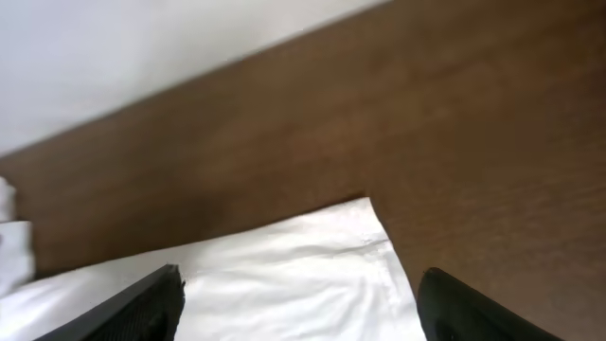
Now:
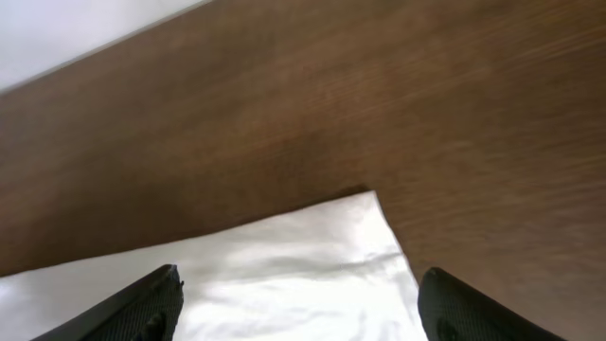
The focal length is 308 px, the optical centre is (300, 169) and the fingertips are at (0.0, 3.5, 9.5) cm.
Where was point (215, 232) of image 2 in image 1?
[246, 230]
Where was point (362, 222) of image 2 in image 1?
[360, 218]
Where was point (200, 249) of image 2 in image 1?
[229, 243]
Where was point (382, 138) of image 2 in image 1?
[374, 159]
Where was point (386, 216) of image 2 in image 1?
[377, 214]
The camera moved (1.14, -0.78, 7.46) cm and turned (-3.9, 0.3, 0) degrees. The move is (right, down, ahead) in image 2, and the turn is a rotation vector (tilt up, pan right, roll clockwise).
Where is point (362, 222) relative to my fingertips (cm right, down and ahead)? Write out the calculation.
Match in image 1: (360, 218)
Lens distortion: small
Without the rotation = (360, 218) rotated by (3.9, -0.3, 0) degrees = (358, 197)
Parallax in y = 197 - 222 = -25 px
Pixels from centre = 197 - 169 = 28 px
Depth = (focal length * move down - pixels from centre * move ahead) / parallax = (308 * (-0.78) - 28 * 7.46) / (-25) = (-240.24 - 208.88) / (-25) = -449.12 / (-25) = 18.0 cm
Right of the camera = (x - centre x) * depth / focal length = (362 - 300) * 18.0 / 308 = 3.6 cm
Down from the camera = (y - centre y) * depth / focal length = (222 - 169) * 18.0 / 308 = 3.1 cm
Offset = (right, down, depth) - fingertips = (3.6, 3.1, 18.0) - (0.0, 3.5, 9.5) = (3.6, -0.4, 8.5) cm
Is that point where the fingertips would close? no
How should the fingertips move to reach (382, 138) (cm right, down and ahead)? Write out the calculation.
Match in image 1: (374, 159)
Lens distortion: small
Without the rotation = (374, 159) rotated by (3.9, -0.3, 0) degrees = (373, 138)
Parallax in x = 373 - 382 = -9 px, too small to triangulate
Estimated depth: about 19.0 cm
Right of the camera = (x - centre x) * depth / focal length = (382 - 300) * 19.0 / 308 = 5.1 cm
Down from the camera = (y - centre y) * depth / focal length = (138 - 169) * 19.0 / 308 = -1.9 cm
Offset = (right, down, depth) - fingertips = (5.1, -1.9, 19.0) - (0.0, 3.5, 9.5) = (5.1, -5.4, 9.5) cm
Is that point where the fingertips would close? no
